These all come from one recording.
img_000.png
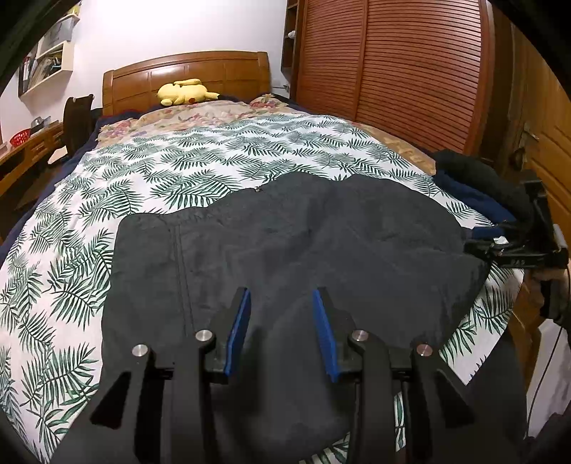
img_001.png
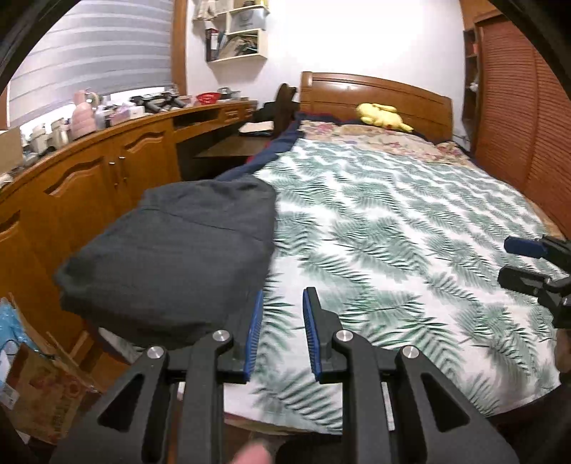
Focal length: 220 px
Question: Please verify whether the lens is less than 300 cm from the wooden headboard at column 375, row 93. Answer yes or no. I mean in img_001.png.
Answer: Yes

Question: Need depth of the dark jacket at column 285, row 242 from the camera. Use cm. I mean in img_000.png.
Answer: It's 24.7 cm away.

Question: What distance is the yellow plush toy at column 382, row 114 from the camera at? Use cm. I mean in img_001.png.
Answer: Estimated at 143.3 cm.

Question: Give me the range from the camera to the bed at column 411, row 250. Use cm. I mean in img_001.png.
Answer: Around 35.8 cm.

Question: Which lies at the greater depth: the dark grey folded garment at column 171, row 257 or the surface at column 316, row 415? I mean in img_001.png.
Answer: The dark grey folded garment at column 171, row 257 is the farther one.

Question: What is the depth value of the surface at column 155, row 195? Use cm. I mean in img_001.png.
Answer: Roughly 32.6 cm from the viewpoint.

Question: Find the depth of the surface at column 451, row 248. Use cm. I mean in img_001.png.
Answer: 36.3 cm from the camera.

